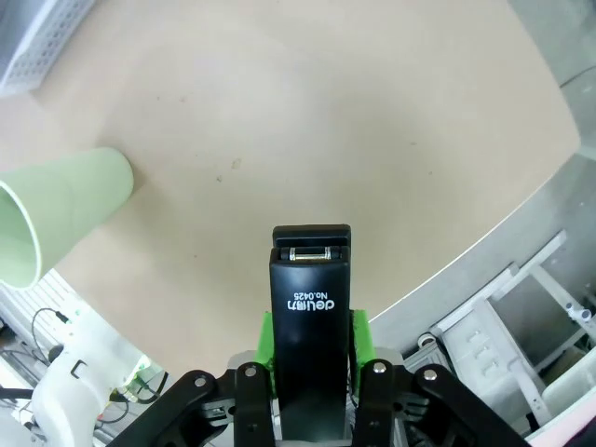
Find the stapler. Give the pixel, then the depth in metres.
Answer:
(309, 308), 0.120 metres

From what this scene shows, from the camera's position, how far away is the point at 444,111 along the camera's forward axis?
27.5 cm

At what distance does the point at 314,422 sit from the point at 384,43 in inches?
11.21

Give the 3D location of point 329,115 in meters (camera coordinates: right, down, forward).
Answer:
(0.027, -0.102, 0.285)

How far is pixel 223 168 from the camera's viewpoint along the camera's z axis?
307mm

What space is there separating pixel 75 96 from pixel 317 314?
33.8 cm

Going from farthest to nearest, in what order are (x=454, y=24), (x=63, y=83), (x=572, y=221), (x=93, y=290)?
1. (x=572, y=221)
2. (x=93, y=290)
3. (x=63, y=83)
4. (x=454, y=24)

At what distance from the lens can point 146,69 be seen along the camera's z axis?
0.892 ft

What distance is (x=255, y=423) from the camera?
8.8cm

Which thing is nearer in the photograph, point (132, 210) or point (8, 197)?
point (8, 197)

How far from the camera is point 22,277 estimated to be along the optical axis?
195 millimetres

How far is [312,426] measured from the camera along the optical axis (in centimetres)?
13.0

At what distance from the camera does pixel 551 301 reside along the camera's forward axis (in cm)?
136.4

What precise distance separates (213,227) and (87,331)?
0.355m

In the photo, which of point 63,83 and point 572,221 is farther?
point 572,221

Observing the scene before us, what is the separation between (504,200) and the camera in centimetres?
30.4

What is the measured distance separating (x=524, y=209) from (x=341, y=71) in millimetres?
1286

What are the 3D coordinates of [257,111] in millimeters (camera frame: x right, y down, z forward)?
(-36, -108, 286)
